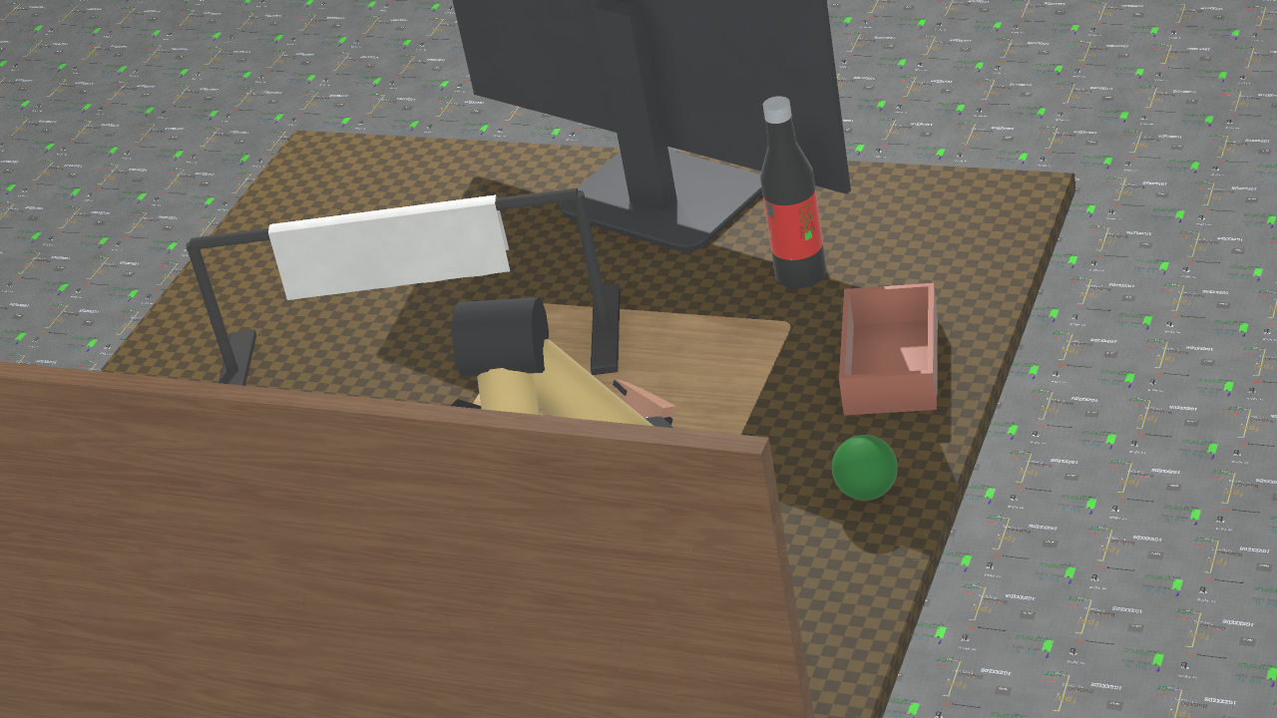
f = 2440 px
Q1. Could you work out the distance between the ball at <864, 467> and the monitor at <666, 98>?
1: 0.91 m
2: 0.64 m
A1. 2: 0.64 m

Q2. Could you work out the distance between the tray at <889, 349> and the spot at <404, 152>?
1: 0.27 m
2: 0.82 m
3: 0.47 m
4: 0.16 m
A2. 2: 0.82 m

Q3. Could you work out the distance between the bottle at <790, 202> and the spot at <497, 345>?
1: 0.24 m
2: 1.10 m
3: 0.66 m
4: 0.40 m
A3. 3: 0.66 m

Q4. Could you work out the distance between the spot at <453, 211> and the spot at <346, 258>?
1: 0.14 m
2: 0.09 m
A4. 1: 0.14 m

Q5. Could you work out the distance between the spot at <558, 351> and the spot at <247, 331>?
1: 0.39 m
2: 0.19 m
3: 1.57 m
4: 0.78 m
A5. 4: 0.78 m

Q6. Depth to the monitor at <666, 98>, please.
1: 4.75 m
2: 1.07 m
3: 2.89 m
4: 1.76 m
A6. 3: 2.89 m

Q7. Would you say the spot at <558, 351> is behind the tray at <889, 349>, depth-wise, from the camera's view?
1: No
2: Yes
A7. 1: No

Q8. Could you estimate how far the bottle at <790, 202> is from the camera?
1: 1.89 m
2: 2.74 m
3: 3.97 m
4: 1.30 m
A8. 2: 2.74 m

